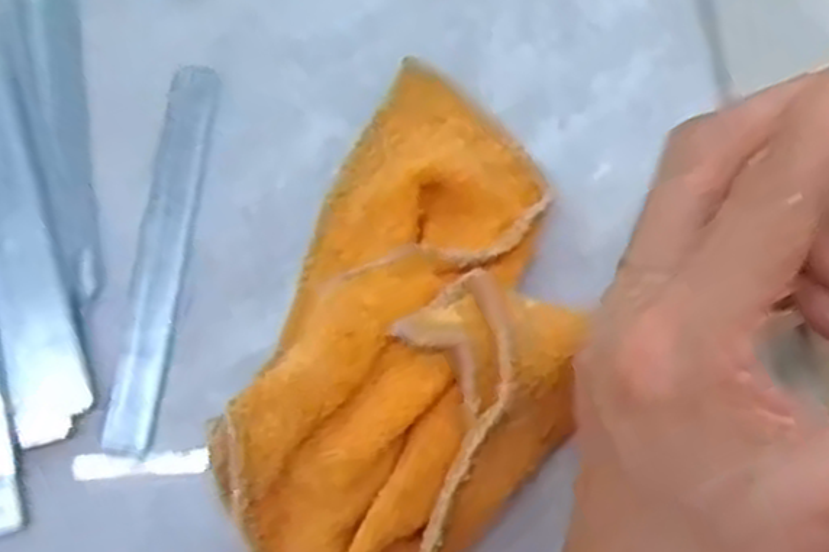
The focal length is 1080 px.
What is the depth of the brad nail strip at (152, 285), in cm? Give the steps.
Opposite edges: (199, 66), (125, 456)
True span ≈ 11.7 cm
Span in pixels = √((199 − 125)² + (456 − 66)²) = 397 px
Depth = focal length × true span ÷ span in pixels = 1080 × 11.7 ÷ 397 = 31.8 cm
